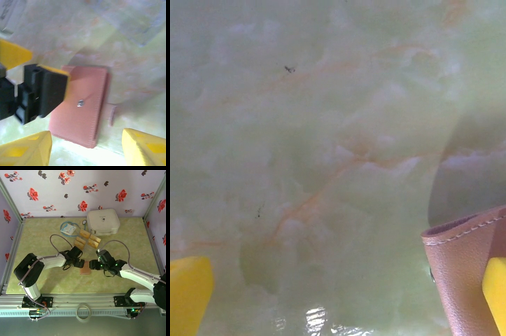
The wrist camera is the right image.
(1) How much should the claw move across and up or down to aim at the card holder at pixel [471, 259]? Report lengths in centimetres.
Solution: right by 4.2 centimeters; down by 0.1 centimeters
(2) Say the depth of the card holder at pixel [471, 259]. Report lengths in centimetres.
Solution: around 9.4 centimeters
